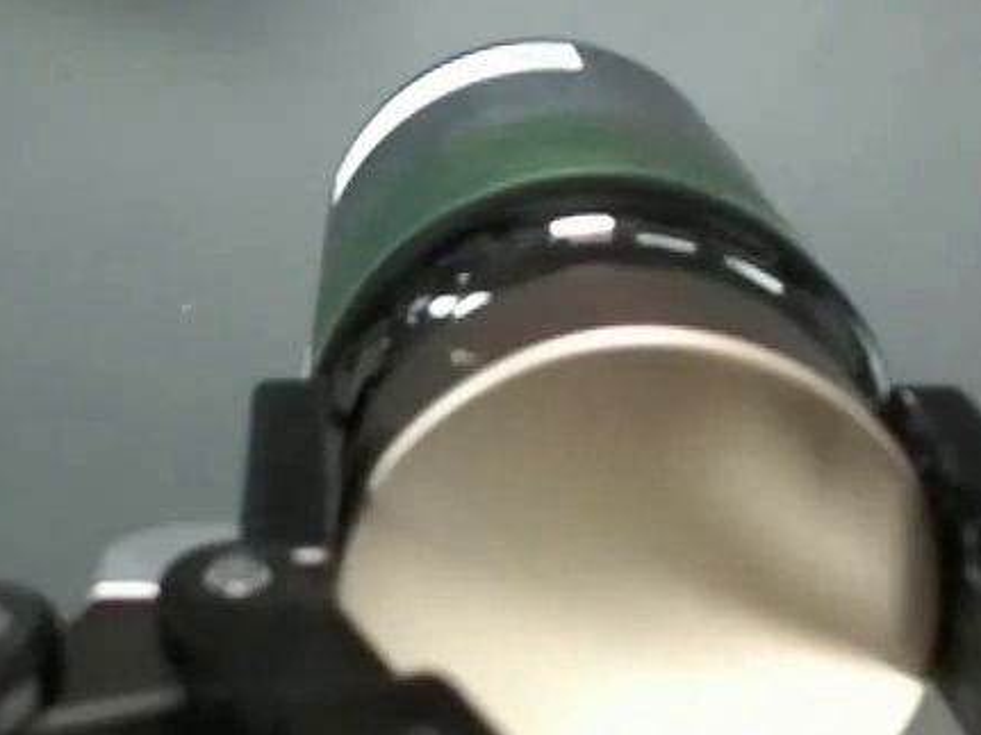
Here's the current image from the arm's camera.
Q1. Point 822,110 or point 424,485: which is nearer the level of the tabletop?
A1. point 822,110

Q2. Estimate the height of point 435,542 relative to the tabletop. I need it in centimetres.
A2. approx. 28.8 cm

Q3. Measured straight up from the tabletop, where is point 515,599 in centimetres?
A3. approx. 28.9 cm

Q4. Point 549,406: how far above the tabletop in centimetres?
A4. approx. 28.7 cm

